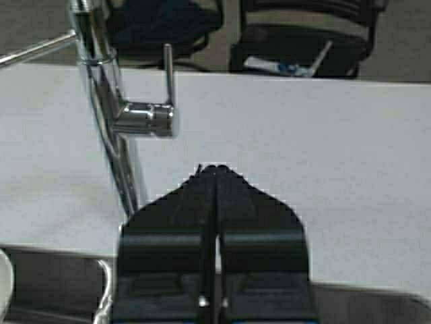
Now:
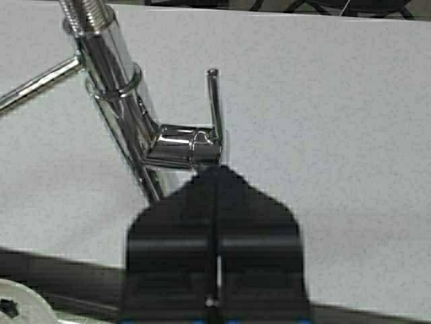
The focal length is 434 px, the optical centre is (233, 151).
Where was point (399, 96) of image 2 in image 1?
[323, 126]
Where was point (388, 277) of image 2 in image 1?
[314, 252]
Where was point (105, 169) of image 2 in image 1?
[76, 180]
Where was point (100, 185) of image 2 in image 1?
[71, 192]
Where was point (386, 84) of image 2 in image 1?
[314, 118]
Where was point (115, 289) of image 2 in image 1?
[78, 286]
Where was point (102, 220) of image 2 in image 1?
[71, 217]
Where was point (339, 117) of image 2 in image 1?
[275, 141]
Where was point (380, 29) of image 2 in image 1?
[309, 82]
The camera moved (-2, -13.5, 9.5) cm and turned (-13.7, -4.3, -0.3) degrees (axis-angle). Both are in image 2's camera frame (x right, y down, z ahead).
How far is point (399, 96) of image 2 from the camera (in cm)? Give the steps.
Same point in image 1: (323, 126)
Lens distortion: small
Without the rotation = (323, 126) rotated by (13.7, 4.3, 0.3) degrees = (363, 17)
Parallax in y = 17 − 96 = -79 px
Pixels from centre = 17 − 151 = -134 px
Depth = (focal length × move down − pixels from centre × move ahead) ÷ parallax = (434 × (-13.5) − (-134) × 9.5) ÷ (-79) = (-5859 − (-1273)) ÷ (-79) = -4586 ÷ (-79) = 58.1 cm
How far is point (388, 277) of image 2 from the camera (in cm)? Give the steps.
Same point in image 1: (314, 252)
Lens distortion: small
Without the rotation = (314, 252) rotated by (13.7, 4.3, 0.3) degrees = (346, 148)
Parallax in y = 148 − 277 = -129 px
Pixels from centre = 148 − 151 = -3 px
Depth = (focal length × move down − pixels from centre × move ahead) ÷ parallax = (434 × (-13.5) − (-3) × 9.5) ÷ (-129) = (-5859 − (-28.5)) ÷ (-129) = -5830.5 ÷ (-129) = 45.2 cm
